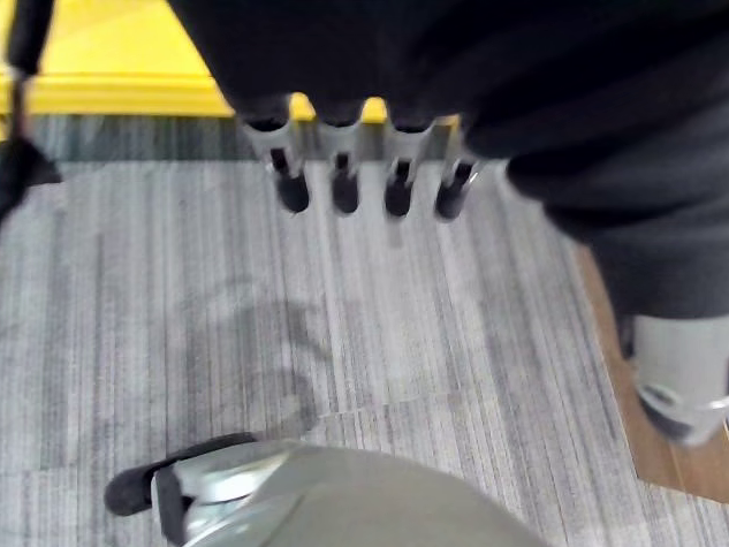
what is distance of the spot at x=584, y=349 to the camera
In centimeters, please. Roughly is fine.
69 centimeters
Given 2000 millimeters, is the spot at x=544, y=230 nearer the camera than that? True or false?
True
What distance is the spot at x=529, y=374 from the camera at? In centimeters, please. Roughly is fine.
65 centimeters
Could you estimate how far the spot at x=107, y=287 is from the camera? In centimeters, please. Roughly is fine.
56 centimeters
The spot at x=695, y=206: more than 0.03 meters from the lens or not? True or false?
True
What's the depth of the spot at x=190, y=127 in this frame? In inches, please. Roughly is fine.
26 inches
